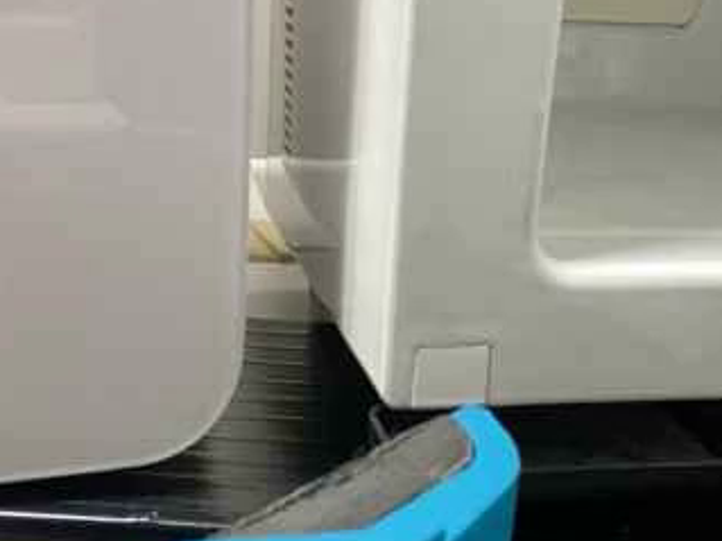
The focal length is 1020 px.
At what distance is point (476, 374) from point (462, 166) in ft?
0.166

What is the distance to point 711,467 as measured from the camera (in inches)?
9.77

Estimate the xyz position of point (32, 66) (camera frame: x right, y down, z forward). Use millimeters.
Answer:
(-72, -44, 224)

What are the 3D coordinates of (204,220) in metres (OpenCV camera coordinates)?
(-0.037, -0.012, 0.244)

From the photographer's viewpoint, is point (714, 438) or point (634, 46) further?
point (634, 46)

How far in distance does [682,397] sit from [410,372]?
70mm

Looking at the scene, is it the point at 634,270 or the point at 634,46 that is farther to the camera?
the point at 634,46

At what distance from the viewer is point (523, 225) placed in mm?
233

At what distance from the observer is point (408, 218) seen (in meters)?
0.228

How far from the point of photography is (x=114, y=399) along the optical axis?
0.255 meters

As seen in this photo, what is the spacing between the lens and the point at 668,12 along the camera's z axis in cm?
50.0

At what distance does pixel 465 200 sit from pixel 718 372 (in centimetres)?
8.0

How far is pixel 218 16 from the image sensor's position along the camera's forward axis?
229 mm

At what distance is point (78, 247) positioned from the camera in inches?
9.44

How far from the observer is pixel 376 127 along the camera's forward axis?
232 mm

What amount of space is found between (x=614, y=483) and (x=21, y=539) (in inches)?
5.77

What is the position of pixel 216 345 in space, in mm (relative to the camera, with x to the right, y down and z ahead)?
(-37, 19, 256)

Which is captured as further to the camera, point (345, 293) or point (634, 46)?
point (634, 46)

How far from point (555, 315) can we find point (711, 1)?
320mm

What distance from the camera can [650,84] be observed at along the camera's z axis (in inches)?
20.12

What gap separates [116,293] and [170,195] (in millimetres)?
28
